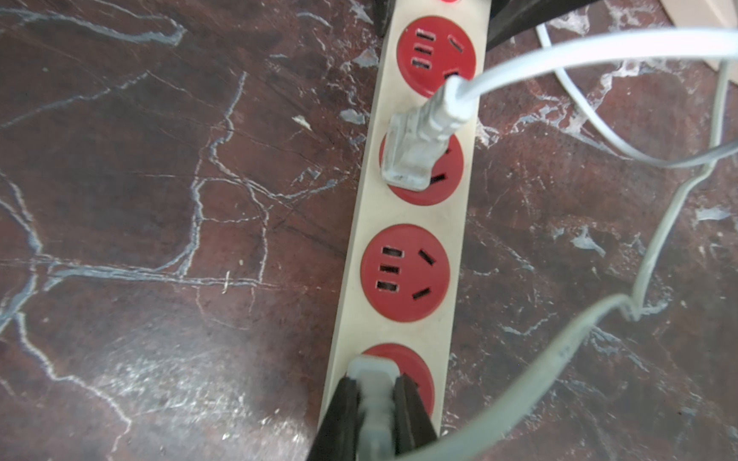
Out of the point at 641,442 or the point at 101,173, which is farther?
the point at 641,442

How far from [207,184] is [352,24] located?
108 mm

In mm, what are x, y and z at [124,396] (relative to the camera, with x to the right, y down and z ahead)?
(-100, 64, 119)

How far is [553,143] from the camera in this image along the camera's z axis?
0.574 ft

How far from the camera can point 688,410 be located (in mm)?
180

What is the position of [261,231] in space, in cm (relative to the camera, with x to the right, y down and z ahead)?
(-5.0, 0.0, 13.5)

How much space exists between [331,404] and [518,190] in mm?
148

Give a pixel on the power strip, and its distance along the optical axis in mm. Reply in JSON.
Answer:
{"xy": [415, 214], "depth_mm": 116}

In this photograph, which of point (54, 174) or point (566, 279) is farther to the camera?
point (566, 279)

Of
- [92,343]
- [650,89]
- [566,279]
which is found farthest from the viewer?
[650,89]

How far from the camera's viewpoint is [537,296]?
164mm

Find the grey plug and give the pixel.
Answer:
[371, 364]

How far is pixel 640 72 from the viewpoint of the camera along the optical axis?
0.20m

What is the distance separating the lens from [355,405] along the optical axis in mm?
78

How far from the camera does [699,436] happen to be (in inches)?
7.09

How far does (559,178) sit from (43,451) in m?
0.27

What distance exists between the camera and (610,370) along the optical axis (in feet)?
0.56

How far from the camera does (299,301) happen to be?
0.14 metres

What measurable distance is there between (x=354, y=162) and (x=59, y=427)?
0.16 meters
